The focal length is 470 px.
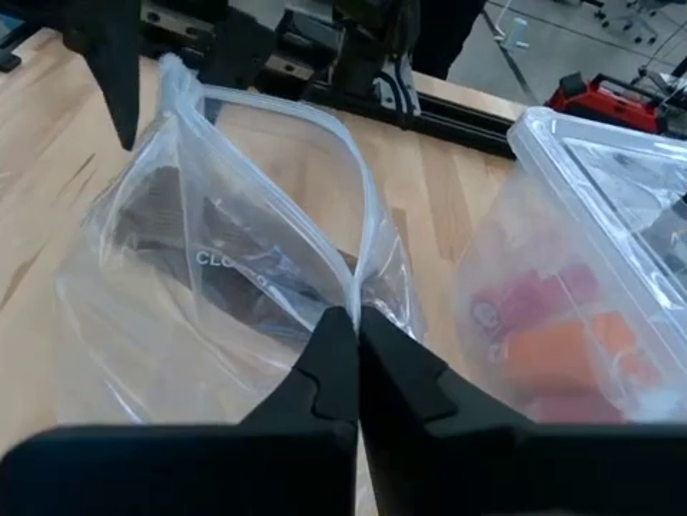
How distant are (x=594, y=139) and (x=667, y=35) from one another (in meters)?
4.952

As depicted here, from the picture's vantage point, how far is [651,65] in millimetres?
3853

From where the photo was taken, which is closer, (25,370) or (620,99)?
(25,370)

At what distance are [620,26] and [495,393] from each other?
5162mm

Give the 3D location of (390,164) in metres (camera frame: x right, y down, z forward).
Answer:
(0.050, -0.102, 0.509)

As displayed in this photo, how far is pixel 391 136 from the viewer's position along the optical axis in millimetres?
551

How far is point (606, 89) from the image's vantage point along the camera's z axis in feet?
7.454

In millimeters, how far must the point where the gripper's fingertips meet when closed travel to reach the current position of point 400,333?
23

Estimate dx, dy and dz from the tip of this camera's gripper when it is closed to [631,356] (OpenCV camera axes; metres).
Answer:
(0.148, 0.033, 0.141)

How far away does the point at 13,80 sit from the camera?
410mm

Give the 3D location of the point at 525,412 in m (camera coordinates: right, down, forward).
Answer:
(0.122, 0.103, 0.320)

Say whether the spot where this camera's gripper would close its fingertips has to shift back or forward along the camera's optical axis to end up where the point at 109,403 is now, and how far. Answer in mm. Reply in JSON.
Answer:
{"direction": "forward", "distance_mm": 130}

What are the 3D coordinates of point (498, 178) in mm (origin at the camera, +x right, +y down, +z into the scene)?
(182, -94, 562)

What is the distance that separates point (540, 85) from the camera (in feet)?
10.070

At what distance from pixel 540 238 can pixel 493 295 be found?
2.71 inches

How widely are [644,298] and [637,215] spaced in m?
0.061

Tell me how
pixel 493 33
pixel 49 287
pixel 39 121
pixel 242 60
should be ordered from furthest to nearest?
pixel 493 33, pixel 39 121, pixel 49 287, pixel 242 60

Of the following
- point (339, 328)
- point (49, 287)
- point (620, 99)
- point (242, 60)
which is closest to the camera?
point (339, 328)

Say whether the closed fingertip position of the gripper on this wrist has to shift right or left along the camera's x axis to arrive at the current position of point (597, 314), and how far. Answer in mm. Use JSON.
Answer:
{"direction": "right", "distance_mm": 143}

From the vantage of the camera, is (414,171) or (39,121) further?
(414,171)

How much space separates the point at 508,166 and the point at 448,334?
30.8cm

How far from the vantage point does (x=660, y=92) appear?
344.7cm

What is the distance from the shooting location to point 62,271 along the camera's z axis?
28.9cm

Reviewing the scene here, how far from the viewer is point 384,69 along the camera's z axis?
1.801 ft

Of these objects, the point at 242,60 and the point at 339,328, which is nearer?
the point at 339,328

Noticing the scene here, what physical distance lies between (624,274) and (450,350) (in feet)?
0.449

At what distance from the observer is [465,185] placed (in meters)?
0.527
